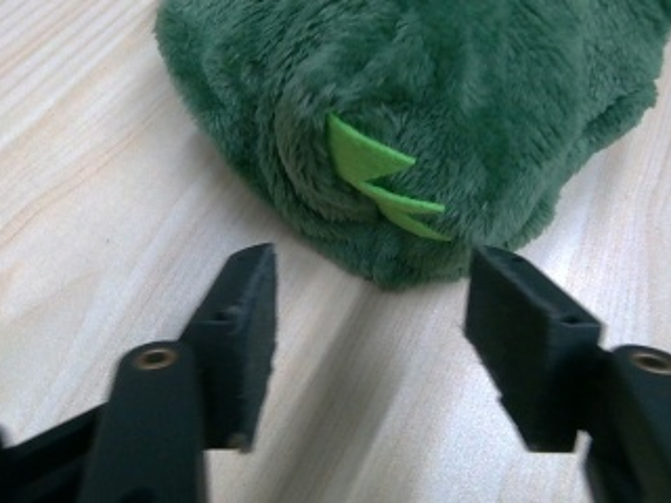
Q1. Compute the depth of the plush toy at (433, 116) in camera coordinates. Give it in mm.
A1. Its depth is about 114 mm.

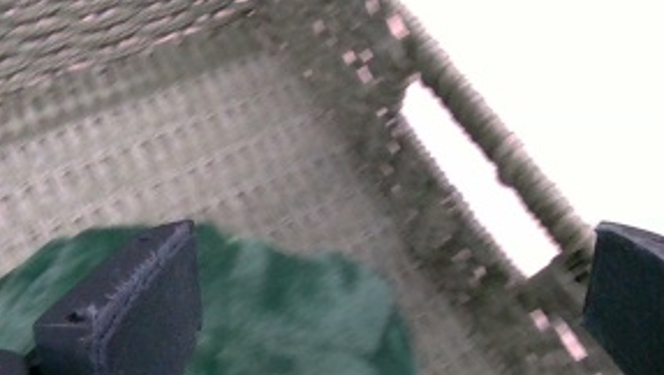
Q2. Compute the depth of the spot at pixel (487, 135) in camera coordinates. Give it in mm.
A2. Its depth is about 155 mm.

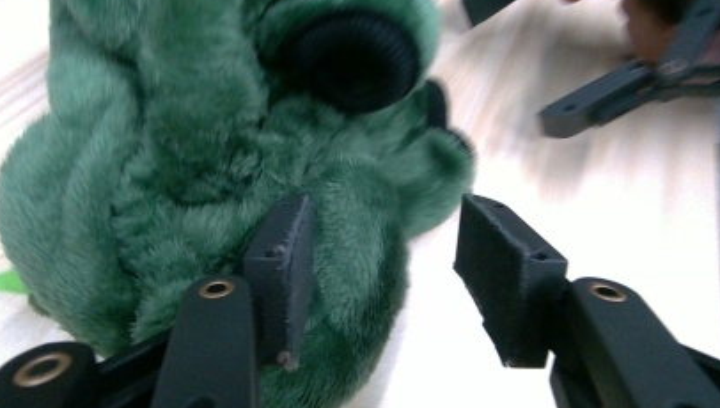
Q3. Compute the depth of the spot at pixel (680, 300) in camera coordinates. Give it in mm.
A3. Its depth is about 168 mm.

